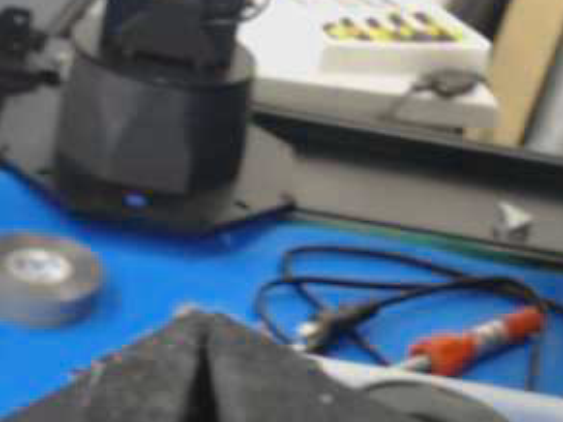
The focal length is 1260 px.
The camera depth at pixel (x=325, y=386) is 4.5 inches.
Of pixel (x=387, y=169) and pixel (x=97, y=18), the one sitting further away is pixel (x=387, y=169).
The actual distance between pixel (x=289, y=333) and pixel (x=511, y=366) is close to 5.1 inches.
Seen from the camera, pixel (x=157, y=165) lies at a depth of 30.0 inches.
